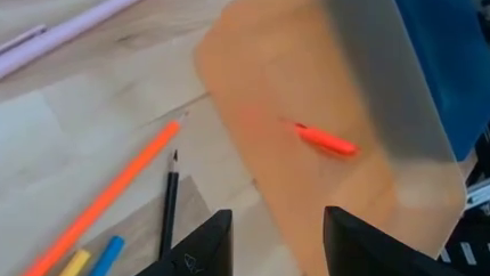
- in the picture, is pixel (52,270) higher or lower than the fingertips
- Lower.
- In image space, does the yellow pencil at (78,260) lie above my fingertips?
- No.
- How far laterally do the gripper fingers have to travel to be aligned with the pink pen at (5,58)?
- Left by 13.4cm.
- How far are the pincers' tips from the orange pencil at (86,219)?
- About 13.7cm.
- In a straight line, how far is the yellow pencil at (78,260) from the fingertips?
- About 13.7cm.
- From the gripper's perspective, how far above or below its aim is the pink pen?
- Up by 4.0cm.
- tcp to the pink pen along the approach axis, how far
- About 10.0cm.
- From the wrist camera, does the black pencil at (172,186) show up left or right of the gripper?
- Left.
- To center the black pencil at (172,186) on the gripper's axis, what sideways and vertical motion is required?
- Left by 5.6cm, down by 4.3cm.
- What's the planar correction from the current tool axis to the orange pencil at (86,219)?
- Left by 9.8cm, down by 4.6cm.
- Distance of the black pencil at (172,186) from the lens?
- About 23.9cm.
